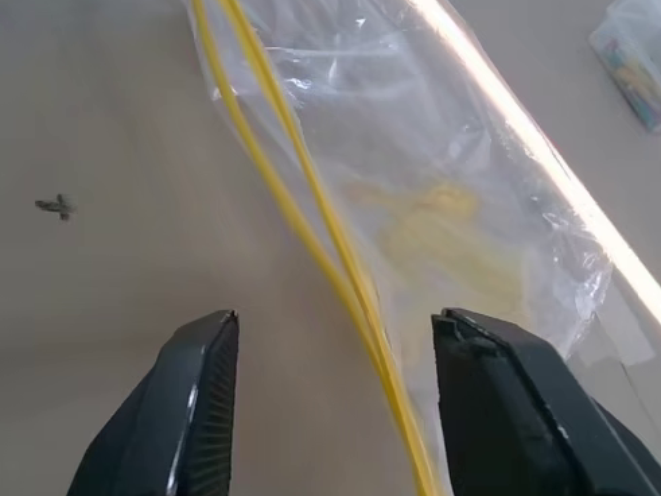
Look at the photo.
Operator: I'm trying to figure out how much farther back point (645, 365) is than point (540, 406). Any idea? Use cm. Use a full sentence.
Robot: Taking point (540, 406) as the reference, point (645, 365) is farther away by 18.3 centimetres.
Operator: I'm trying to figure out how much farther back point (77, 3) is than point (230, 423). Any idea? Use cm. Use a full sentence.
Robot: Taking point (230, 423) as the reference, point (77, 3) is farther away by 8.5 centimetres.
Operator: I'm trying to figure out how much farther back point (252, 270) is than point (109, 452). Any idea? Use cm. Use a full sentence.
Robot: Taking point (109, 452) as the reference, point (252, 270) is farther away by 8.4 centimetres.
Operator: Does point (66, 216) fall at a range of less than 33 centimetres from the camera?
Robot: yes
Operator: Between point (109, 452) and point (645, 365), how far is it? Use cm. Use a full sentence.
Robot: The distance from point (645, 365) to point (109, 452) is 25.5 centimetres.
